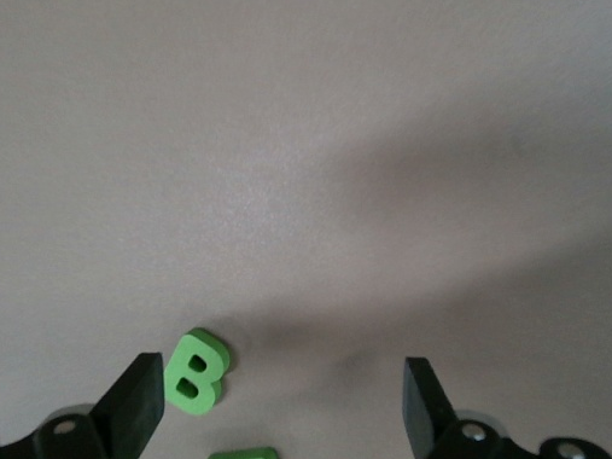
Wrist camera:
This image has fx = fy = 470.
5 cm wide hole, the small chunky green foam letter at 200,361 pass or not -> yep
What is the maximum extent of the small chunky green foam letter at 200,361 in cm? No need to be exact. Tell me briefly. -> Roughly 3 cm.
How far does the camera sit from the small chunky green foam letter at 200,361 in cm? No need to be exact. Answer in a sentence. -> The depth is 20 cm.
